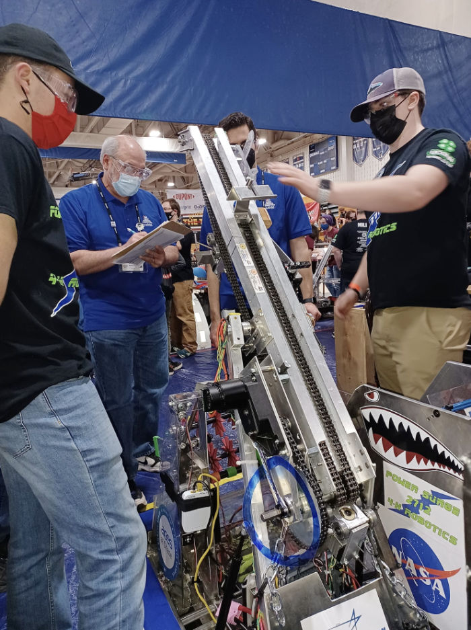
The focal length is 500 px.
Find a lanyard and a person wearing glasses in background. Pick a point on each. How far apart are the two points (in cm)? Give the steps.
Lanyard: at (111, 216), depth ≈ 190.4 cm
Person wearing glasses in background: at (122, 299), depth ≈ 192.2 cm
Difference in the image plane ≈ 31.4 cm
Depth difference = 192.2 − 190.4 = 1.8 cm
Straight-line distance = √(difference in the image plane² + depth difference²) = √(31.4² + 1.8²) = 31.5 cm
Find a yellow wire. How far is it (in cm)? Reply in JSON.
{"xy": [210, 544], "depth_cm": 142.2}
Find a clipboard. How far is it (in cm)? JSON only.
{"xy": [151, 242], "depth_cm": 169.6}
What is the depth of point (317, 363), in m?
1.27
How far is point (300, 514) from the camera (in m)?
1.09
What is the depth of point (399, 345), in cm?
162.4
